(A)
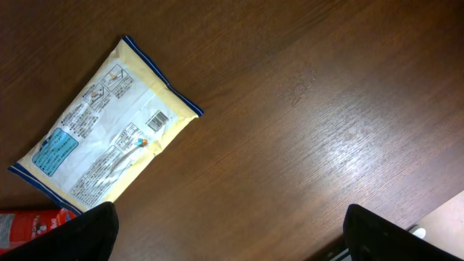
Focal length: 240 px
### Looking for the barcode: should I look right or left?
left

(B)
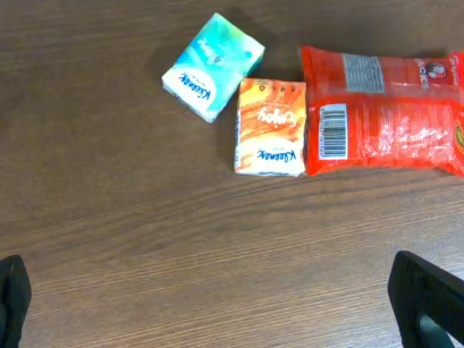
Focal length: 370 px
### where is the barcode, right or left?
right

